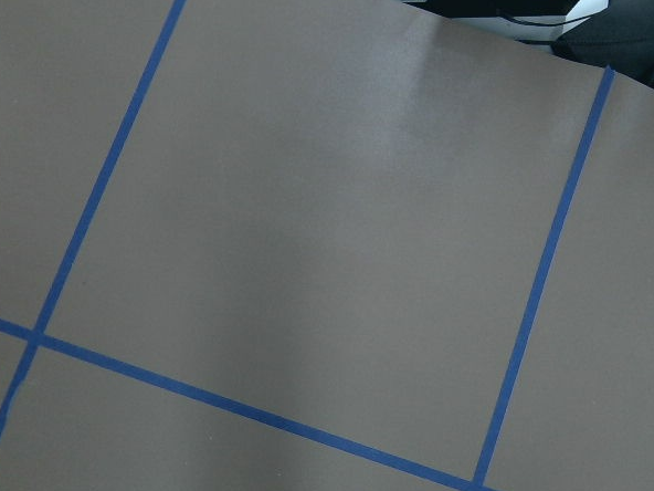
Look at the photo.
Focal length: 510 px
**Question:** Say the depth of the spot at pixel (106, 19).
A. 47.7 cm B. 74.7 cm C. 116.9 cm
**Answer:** A

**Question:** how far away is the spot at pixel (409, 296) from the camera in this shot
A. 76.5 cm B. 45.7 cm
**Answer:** B

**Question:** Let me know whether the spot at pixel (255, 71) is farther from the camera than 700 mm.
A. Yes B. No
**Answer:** B

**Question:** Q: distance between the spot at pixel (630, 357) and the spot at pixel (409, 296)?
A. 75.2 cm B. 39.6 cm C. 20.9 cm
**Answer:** C

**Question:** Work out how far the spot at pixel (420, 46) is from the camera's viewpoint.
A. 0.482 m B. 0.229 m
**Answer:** A

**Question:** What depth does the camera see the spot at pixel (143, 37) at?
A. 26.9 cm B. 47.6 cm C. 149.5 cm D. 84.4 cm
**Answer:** B

